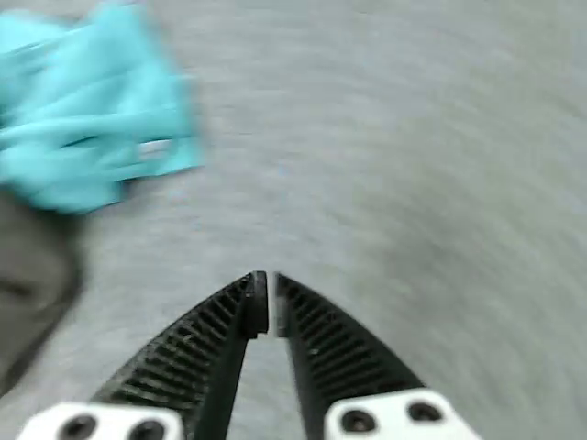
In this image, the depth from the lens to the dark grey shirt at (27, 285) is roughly 11.5 in.
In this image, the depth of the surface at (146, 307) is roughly 12.4 in.
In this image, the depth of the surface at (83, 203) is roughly 12.3 in.
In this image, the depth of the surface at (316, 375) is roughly 3.5 in.
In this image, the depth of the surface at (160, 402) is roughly 3.1 in.
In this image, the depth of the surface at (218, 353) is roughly 3.8 in.
